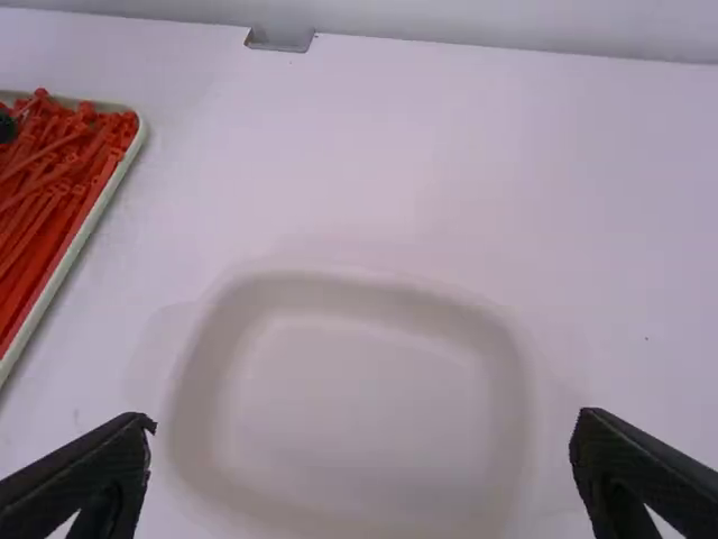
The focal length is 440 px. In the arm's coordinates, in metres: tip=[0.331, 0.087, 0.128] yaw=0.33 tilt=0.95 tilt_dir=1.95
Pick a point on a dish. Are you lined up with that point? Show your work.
Dish: at (360, 393)
Where the gripper would land if lowered straight down: (383, 481)
Error right in the image ≈ -0.012 m
Error up in the image ≈ 0.048 m
Image right, in the arm's axes = (cos(yaw), sin(yaw)) = (cos(0.33), sin(0.33)) = (0.946, 0.324)
Image up, in the arm's axes = (-sin(yaw), cos(yaw)) = (-0.324, 0.946)
Move = error right * image right + error up * image up = -0.012 * (0.946, 0.324) + 0.048 * (-0.324, 0.946) = (-0.027, 0.042) m
Goal = tip + move = (0.331, 0.087) + (-0.027, 0.042) = (0.304, 0.129) m
Distance to move = sqrt((-0.027)^2 + 0.042^2) = 0.050 m
Lined up (within 0.02 m)? 0.050 >= 0.02, so no
